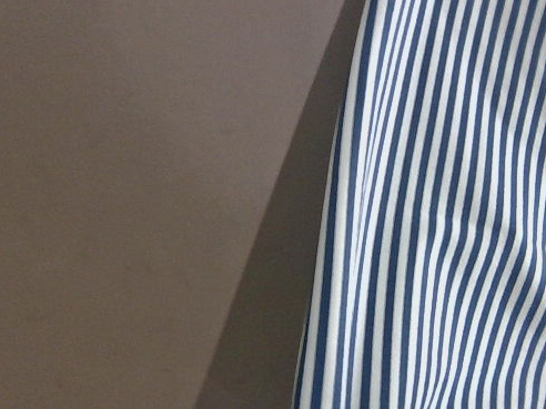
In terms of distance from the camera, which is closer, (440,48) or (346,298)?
(346,298)

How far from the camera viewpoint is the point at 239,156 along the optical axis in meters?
0.190

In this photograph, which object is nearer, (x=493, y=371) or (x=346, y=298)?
(x=346, y=298)

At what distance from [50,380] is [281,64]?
141 mm

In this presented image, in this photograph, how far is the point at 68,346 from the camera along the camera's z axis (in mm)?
186

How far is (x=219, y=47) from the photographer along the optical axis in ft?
0.615

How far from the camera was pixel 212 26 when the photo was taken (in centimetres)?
18.7

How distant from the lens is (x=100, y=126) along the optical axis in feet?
0.603

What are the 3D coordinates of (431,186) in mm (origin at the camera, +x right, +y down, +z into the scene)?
(61, -7, 197)

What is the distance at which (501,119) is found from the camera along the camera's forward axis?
0.665 feet

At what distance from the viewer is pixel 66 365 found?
18.6 centimetres

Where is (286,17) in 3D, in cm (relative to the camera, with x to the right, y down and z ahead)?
(0.5, -6.9, 19.0)

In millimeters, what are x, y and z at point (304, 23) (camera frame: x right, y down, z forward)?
(12, -67, 191)

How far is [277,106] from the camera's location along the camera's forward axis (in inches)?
7.52

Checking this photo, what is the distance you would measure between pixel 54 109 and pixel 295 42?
0.289 ft

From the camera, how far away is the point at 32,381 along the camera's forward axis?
7.26 inches

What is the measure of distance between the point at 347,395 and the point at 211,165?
9.5cm

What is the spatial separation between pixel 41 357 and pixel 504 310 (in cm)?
17.6

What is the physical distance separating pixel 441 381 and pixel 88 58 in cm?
17.6
